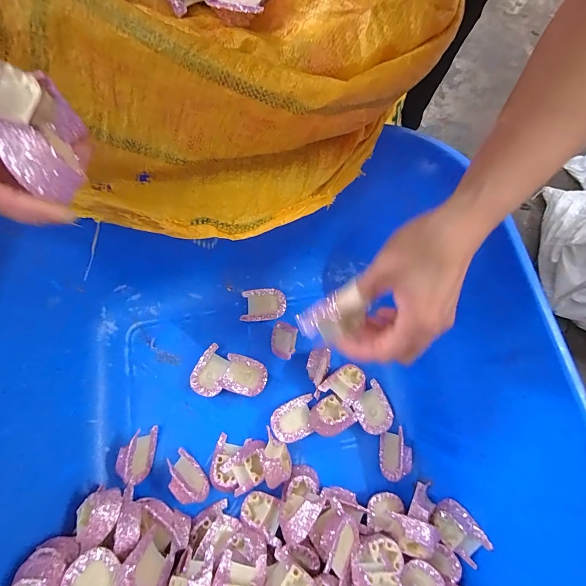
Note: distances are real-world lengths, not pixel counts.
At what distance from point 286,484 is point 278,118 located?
1.152ft

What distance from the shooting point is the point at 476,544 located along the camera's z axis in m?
0.327

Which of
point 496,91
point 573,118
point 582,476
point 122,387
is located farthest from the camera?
point 496,91

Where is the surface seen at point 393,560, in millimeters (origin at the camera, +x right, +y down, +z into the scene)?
(95, 253, 321)

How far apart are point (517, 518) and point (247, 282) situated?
36.8 cm

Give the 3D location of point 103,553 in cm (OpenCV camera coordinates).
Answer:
(-15.9, 21.8, 28.4)

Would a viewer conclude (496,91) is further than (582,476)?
Yes

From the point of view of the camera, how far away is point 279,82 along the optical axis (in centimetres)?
22.3

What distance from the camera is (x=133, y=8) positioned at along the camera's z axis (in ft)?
0.690

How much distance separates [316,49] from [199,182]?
0.484ft

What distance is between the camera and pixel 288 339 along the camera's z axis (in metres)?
0.392

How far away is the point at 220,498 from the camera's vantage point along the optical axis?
370 mm

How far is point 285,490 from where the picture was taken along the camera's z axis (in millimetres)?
359

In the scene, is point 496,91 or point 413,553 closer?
point 413,553

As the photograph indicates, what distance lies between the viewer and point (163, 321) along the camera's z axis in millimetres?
432

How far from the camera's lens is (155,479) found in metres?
0.368

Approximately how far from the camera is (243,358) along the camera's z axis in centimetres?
39.1

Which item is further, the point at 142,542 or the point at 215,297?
the point at 215,297

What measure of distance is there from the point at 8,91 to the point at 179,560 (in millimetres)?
377

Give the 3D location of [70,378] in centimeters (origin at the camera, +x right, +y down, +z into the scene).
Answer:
(-24.4, 9.3, 37.2)

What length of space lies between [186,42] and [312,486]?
402 millimetres

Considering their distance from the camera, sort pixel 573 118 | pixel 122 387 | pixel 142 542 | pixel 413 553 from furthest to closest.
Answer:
pixel 122 387 → pixel 413 553 → pixel 142 542 → pixel 573 118

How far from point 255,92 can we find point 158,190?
0.135 meters
